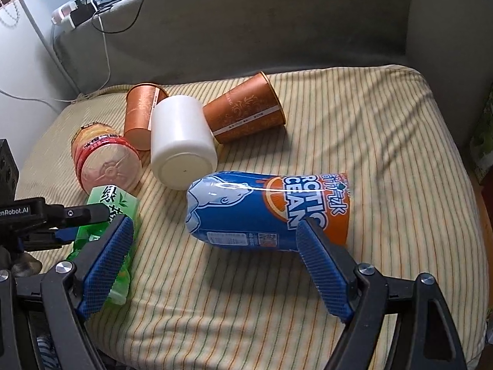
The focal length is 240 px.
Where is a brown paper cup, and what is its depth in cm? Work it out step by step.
Position in the image: (251, 108)
Endpoints: (232, 89), (254, 133)
Size in pixels = √((254 - 232)² + (133 - 89)²) = 49 px
True size ≈ 5.7 cm
Distance from the camera = focal length · true size / size in pixels = 240 · 5.7 / 49 = 27.9 cm
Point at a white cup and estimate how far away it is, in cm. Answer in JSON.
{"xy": [184, 155], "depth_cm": 22.9}
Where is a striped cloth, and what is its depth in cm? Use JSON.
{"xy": [232, 326], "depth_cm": 15.5}
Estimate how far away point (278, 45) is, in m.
0.390
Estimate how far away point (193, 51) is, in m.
0.442
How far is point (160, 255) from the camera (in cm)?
22.2
